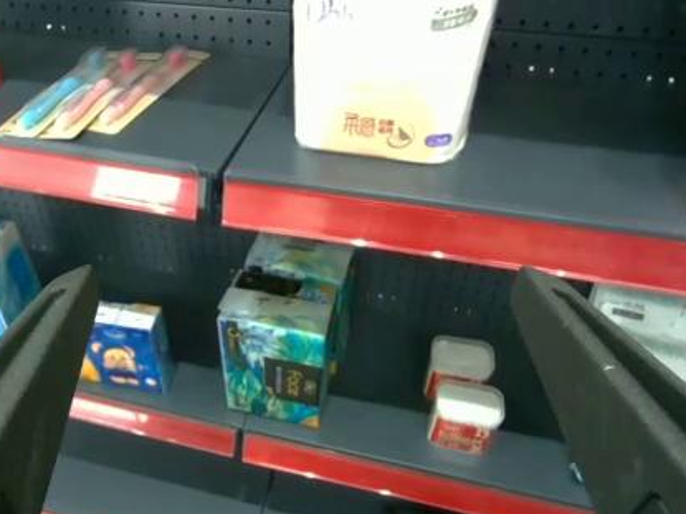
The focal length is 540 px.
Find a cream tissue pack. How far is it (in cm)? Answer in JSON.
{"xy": [387, 55], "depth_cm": 44.0}
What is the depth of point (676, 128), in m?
0.545
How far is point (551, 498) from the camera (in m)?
0.677
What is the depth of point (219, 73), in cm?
63.6
